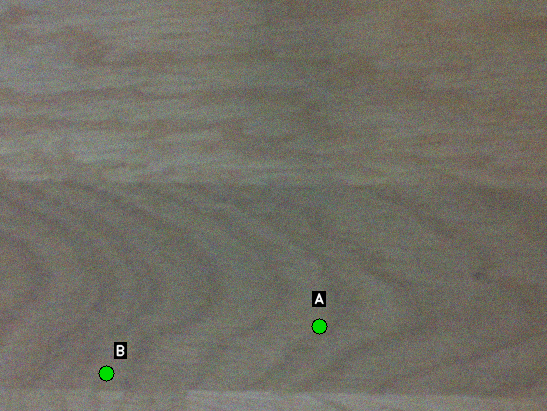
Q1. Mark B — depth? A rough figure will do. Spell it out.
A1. twenty-two centimetres

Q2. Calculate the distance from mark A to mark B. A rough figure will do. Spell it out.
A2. six centimetres

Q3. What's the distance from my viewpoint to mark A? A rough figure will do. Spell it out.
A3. twenty-two centimetres

